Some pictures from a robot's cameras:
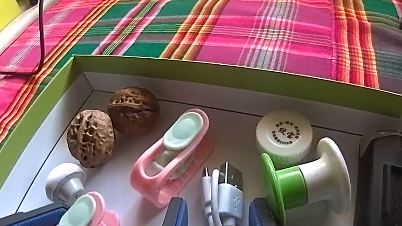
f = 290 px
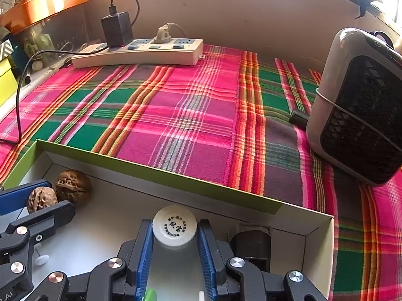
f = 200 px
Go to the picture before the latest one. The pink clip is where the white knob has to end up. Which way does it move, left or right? right
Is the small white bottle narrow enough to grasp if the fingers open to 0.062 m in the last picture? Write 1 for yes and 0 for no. 1
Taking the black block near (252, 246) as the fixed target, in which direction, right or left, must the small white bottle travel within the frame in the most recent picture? right
